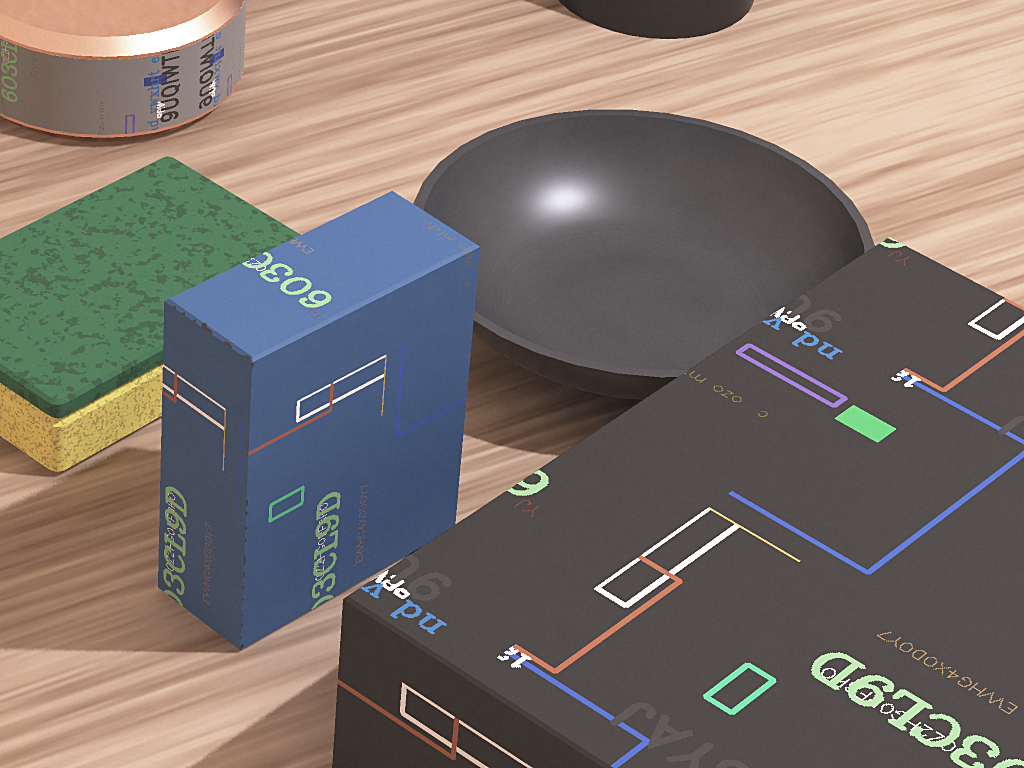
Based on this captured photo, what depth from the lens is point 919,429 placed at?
2.692 feet

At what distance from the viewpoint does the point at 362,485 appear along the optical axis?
32.47 inches

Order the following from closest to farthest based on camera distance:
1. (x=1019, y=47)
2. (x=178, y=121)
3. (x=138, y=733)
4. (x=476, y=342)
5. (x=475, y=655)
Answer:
(x=475, y=655)
(x=138, y=733)
(x=476, y=342)
(x=178, y=121)
(x=1019, y=47)

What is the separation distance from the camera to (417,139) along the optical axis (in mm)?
1004

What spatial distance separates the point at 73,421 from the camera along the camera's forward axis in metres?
0.861

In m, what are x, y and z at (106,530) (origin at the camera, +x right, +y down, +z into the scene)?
(-0.100, 0.036, 0.853)

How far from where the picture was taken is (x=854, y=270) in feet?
2.858

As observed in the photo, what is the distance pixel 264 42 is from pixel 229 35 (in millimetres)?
47

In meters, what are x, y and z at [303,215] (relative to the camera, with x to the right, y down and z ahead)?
(-0.058, -0.047, 0.969)

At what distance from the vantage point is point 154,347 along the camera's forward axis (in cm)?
87.5

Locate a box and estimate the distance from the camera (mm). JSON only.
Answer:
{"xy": [313, 415], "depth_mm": 796}

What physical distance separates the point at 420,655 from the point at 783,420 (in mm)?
122

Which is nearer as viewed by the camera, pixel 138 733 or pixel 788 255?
pixel 138 733

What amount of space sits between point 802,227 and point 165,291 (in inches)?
7.09

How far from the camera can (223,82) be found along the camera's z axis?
1.000 metres

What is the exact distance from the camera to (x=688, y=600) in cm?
76.4

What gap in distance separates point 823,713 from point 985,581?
6.2 centimetres

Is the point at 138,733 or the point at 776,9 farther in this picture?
the point at 776,9
